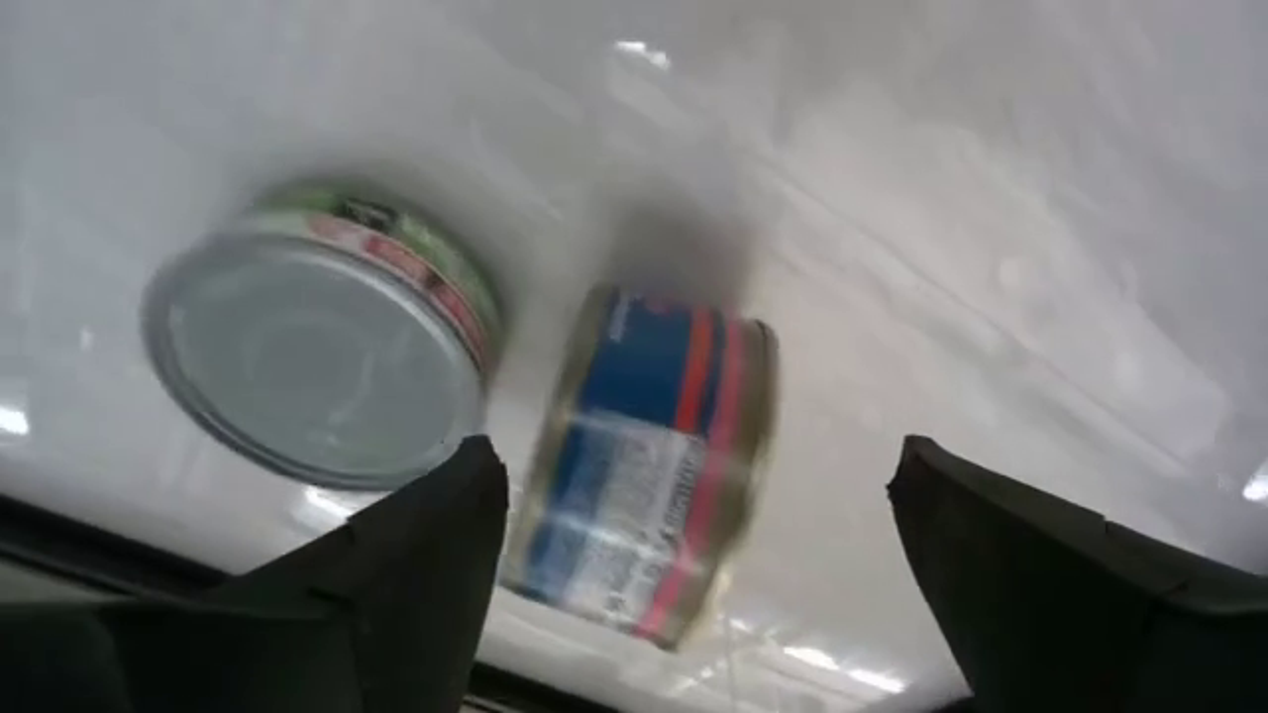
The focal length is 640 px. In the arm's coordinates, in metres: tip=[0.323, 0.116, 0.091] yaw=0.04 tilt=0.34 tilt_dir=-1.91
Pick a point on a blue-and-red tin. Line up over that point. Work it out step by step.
Blue-and-red tin: at (646, 466)
Where the gripper would land: (699, 474)
Error right in the picture ≈ -0.008 m
Error up in the picture ≈ 0.003 m
Picture right, in the arm's axes = (cos(yaw), sin(yaw)) = (cos(0.04), sin(0.04)) = (0.999, 0.040)
Picture up, in the arm's axes = (-sin(yaw), cos(yaw)) = (-0.040, 0.999)
Move = error right · picture right + error up · picture up = -0.008 · (0.999, 0.040) + 0.003 · (-0.040, 0.999) = (-0.008, 0.003) m
Target = tip + move = (0.323, 0.116) + (-0.008, 0.003) = (0.315, 0.119) m
Length of the move = √((-0.008)² + 0.003²) = 0.009 m
Lined up before moving (within 0.02 m)? 0.009 < 0.02, so yes
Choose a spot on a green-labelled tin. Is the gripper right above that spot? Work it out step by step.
Green-labelled tin: at (317, 331)
Where the gripper would land: (699, 474)
Error right in the picture ≈ -0.088 m
Error up in the picture ≈ -0.001 m
Picture right, in the arm's axes = (cos(yaw), sin(yaw)) = (cos(0.04), sin(0.04)) = (0.999, 0.040)
Picture up, in the arm's axes = (-sin(yaw), cos(yaw)) = (-0.040, 0.999)
Move = error right · picture right + error up · picture up = -0.088 · (0.999, 0.040) + (-0.001) · (-0.040, 0.999) = (-0.088, -0.005) m
Target = tip + move = (0.323, 0.116) + (-0.088, -0.005) = (0.235, 0.111) m
Length of the move = √((-0.088)² + (-0.005)²) = 0.088 m
Lined up (within 0.02 m)? 0.088 ≥ 0.02, so no
